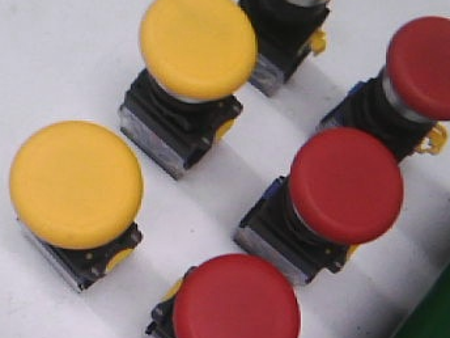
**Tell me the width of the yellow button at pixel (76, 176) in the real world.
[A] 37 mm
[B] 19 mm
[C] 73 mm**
A

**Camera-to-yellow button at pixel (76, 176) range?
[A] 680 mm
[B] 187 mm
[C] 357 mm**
B

